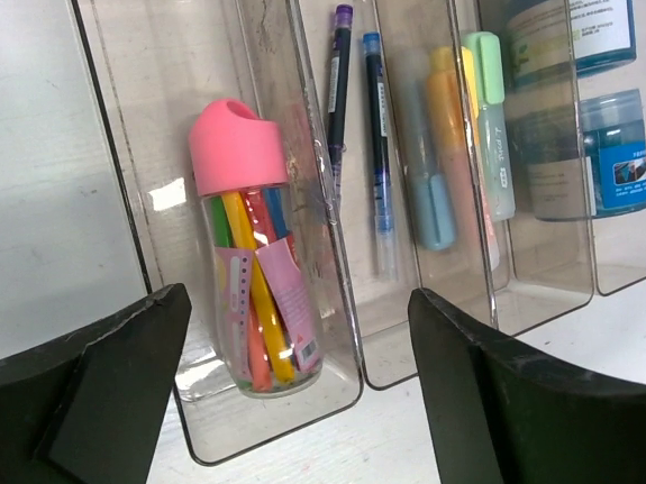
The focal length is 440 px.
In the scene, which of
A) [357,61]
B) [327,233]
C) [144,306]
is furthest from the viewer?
[357,61]

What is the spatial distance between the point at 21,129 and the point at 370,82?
174 mm

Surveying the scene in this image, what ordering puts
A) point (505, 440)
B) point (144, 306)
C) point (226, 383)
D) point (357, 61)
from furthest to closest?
1. point (357, 61)
2. point (226, 383)
3. point (144, 306)
4. point (505, 440)

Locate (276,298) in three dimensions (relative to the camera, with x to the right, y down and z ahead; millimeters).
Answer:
(-20, 25, 196)

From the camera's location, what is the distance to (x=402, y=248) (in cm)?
27.1

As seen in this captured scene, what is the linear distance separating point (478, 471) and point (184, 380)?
16.9 centimetres

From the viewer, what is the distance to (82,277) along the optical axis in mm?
200

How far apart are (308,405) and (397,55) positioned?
0.198 meters

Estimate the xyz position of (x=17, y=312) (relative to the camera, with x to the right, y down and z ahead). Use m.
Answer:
(-0.135, 0.031, 0.190)

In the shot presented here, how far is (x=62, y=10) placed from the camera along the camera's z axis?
0.191m

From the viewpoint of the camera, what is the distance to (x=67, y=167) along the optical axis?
0.641 feet

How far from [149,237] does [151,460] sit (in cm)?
11.8

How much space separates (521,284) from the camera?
311 millimetres

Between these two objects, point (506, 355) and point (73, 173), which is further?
point (73, 173)

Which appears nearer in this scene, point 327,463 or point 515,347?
point 515,347

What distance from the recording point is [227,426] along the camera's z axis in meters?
0.194

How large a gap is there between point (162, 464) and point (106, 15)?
0.218m

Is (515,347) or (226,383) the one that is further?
(226,383)

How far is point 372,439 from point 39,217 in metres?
0.220

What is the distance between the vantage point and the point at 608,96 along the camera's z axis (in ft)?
0.836

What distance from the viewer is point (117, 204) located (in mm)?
205

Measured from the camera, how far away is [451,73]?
240mm

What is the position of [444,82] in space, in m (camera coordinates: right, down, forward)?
(0.067, -0.088, 0.246)
